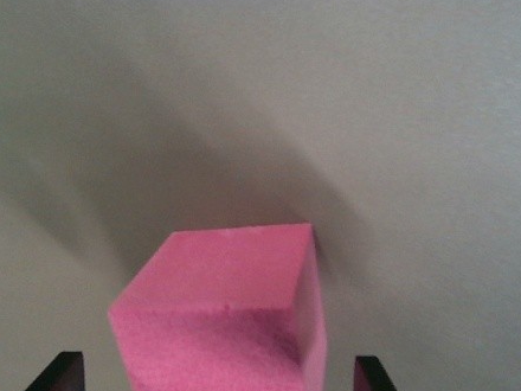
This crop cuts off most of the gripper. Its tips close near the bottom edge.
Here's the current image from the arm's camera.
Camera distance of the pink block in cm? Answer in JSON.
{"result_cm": 13.5}
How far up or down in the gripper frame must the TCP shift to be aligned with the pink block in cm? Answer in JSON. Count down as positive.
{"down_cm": -3.0}
